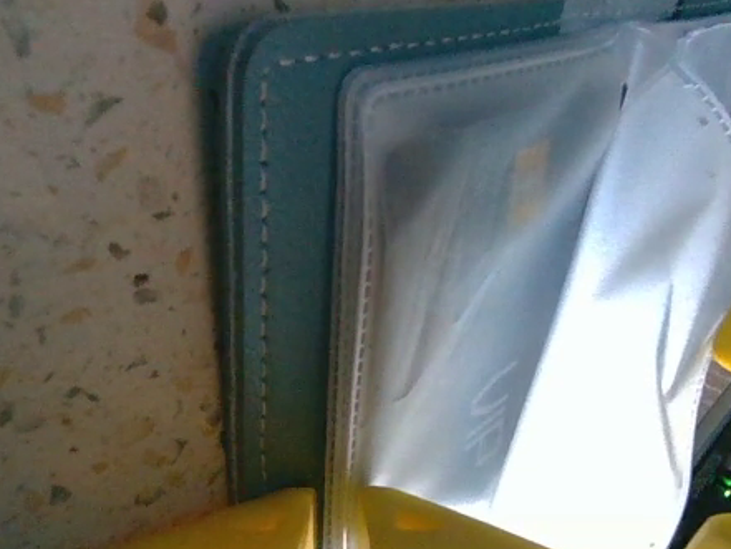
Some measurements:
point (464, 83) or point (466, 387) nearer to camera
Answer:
The nearer one is point (464, 83).
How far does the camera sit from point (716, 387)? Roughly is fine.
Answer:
Roughly 37 centimeters.
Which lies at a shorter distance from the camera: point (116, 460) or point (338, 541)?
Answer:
Point (116, 460) is nearer the lens.
